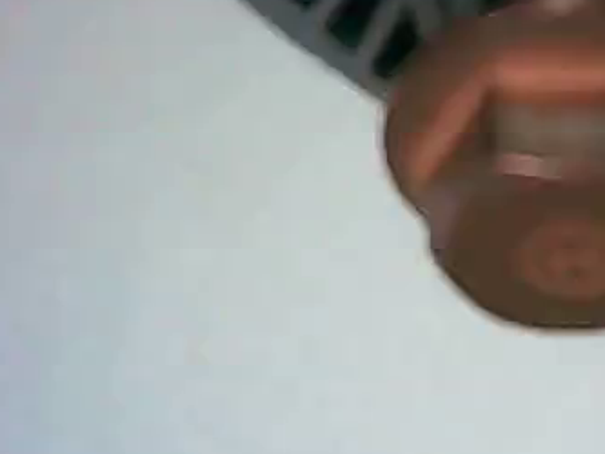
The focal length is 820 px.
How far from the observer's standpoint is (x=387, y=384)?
0.269 m

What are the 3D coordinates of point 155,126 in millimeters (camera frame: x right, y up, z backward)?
(-49, 34, -286)

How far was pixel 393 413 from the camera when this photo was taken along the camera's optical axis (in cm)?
26.9

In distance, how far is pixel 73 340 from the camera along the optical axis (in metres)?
0.301

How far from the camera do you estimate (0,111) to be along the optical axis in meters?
0.301

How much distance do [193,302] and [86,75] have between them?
0.279 feet

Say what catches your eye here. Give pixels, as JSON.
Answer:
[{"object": "copper-coloured bolt", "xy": [565, 169]}]

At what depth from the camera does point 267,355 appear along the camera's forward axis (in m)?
0.280

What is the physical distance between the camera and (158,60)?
285mm

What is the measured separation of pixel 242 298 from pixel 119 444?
0.242ft

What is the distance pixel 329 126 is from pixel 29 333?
13.4cm

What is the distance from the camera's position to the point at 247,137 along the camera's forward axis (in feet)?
0.910

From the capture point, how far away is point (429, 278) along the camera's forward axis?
263 millimetres

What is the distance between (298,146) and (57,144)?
3.41 inches

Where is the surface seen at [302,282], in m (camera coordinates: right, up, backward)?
(0.000, -0.019, -0.275)
